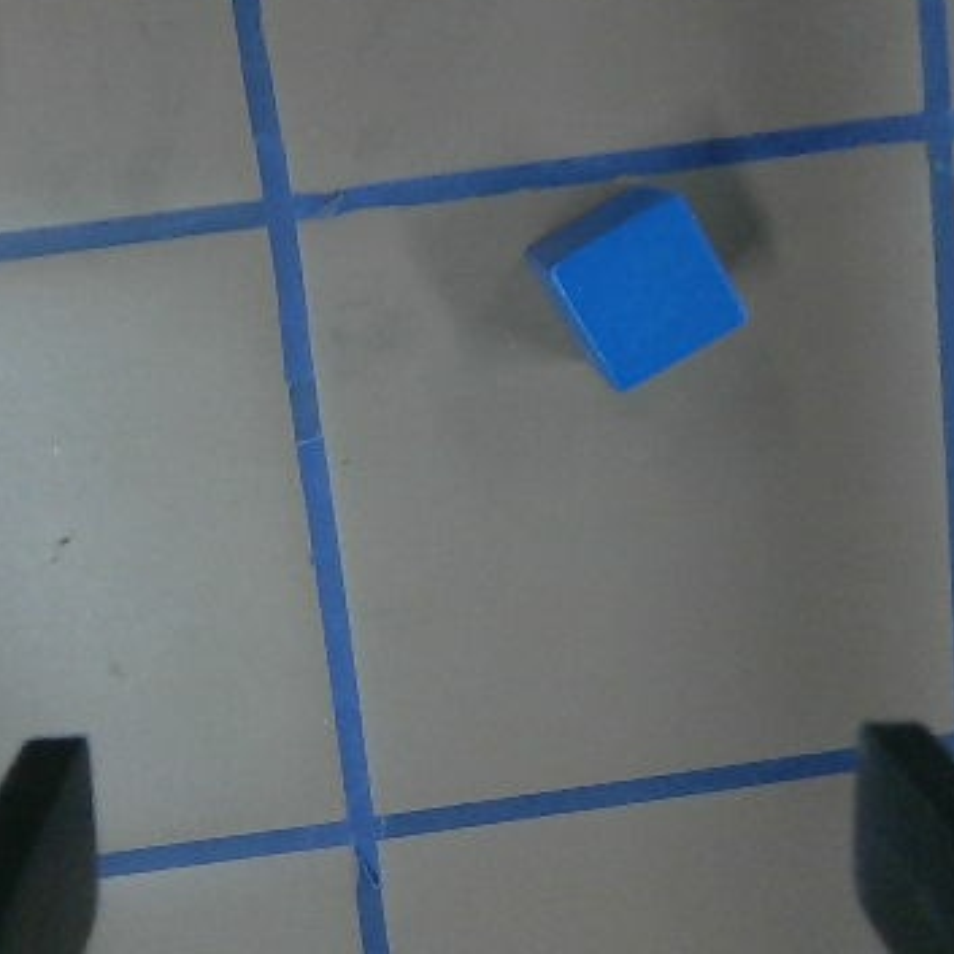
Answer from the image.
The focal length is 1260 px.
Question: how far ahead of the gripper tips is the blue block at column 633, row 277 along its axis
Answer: 24.7 cm

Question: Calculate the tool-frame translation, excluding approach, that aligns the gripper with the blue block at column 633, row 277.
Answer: 7.0 cm to the right, 4.0 cm up

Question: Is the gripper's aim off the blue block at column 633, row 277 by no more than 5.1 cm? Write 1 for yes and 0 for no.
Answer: 0

